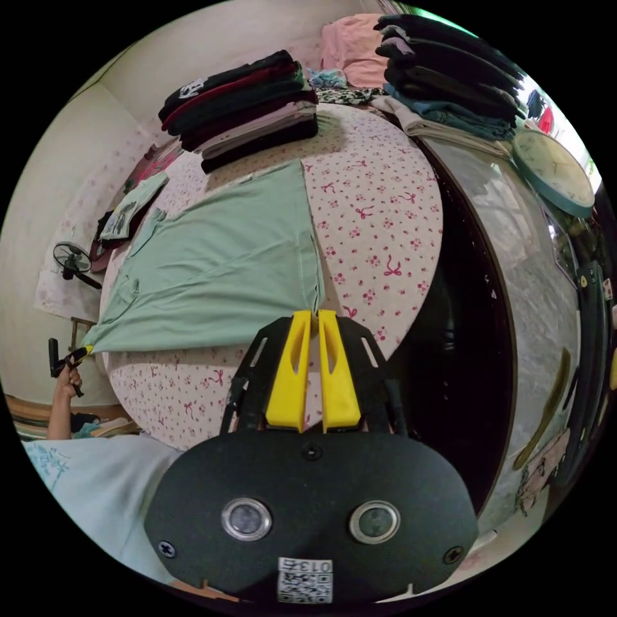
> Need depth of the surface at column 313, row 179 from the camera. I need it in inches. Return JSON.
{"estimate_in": 12.6}
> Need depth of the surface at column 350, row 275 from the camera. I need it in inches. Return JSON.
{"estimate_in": 10.2}
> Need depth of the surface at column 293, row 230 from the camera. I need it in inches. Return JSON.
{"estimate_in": 11.5}
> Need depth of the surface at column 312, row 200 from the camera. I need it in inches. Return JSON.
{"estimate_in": 12.1}
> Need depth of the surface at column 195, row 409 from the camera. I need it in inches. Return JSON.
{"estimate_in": 10.6}
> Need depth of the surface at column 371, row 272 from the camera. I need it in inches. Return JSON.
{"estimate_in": 9.9}
